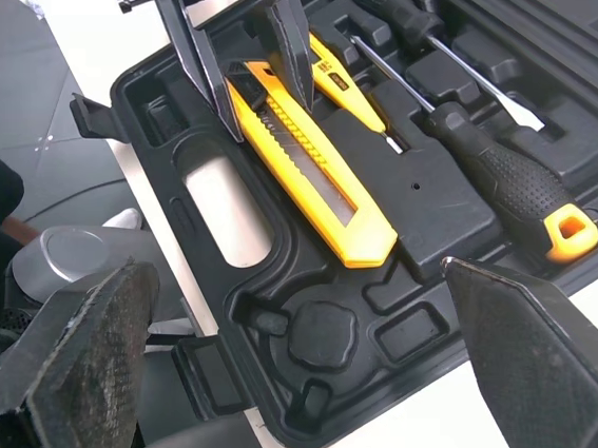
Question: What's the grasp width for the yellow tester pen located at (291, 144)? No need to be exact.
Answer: approx. 30 mm

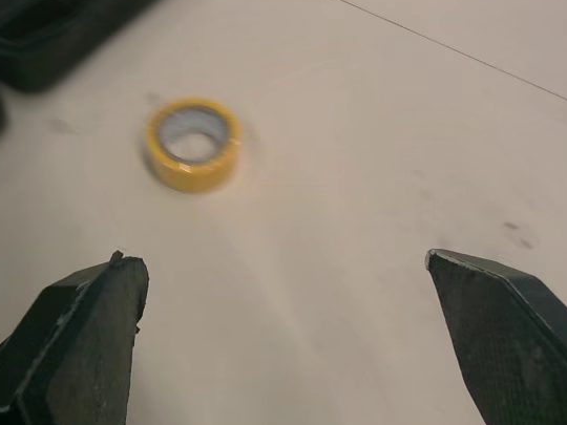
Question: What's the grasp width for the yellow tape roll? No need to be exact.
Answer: approx. 42 mm

